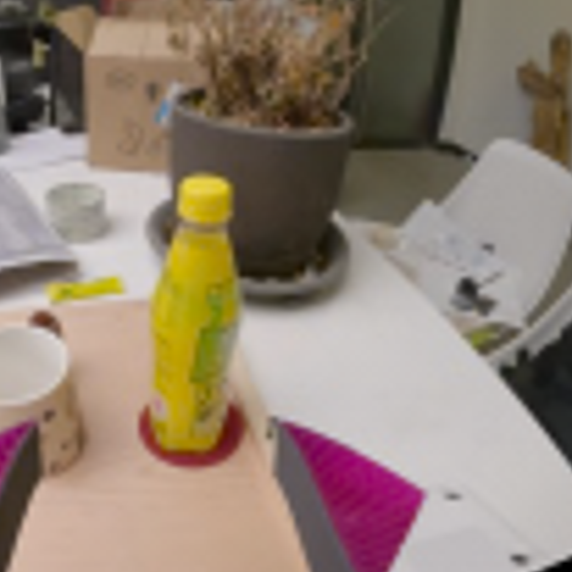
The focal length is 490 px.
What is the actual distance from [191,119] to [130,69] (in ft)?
1.105

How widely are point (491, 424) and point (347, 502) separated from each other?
1.409 ft

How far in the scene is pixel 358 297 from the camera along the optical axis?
2.077 ft

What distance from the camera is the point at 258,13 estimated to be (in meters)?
0.533

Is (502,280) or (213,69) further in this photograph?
(502,280)

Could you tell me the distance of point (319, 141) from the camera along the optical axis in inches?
19.86

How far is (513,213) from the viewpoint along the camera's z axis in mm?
1300

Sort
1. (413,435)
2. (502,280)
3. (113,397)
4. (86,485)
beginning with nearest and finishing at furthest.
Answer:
(86,485)
(113,397)
(413,435)
(502,280)

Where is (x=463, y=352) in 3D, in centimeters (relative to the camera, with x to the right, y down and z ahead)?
(22.6, 8.4, 57.6)

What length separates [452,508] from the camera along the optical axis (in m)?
0.106

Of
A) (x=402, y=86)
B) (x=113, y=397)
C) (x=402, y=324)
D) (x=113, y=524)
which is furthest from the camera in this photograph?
(x=402, y=86)

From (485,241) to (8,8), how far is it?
6.456 feet

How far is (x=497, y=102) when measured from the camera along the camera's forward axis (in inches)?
139.73

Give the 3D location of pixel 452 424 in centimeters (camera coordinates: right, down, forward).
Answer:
(18.1, 14.3, 47.2)

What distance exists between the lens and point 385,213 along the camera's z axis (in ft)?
8.944

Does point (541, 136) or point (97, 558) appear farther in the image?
point (541, 136)

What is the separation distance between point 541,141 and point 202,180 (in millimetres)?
3486

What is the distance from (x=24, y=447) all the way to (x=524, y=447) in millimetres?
493

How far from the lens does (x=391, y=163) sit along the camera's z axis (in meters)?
3.505

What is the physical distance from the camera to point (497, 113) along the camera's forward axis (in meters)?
3.592

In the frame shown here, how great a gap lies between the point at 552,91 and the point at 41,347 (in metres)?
3.598

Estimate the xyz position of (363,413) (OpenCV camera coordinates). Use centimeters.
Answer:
(8.1, 12.5, 46.7)
